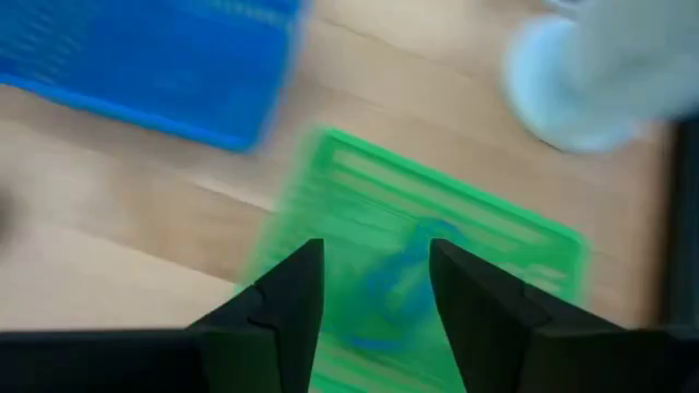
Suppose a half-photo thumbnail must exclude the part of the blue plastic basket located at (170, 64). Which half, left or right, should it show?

Right.

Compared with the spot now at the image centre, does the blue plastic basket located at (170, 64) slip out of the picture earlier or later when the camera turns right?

Earlier.

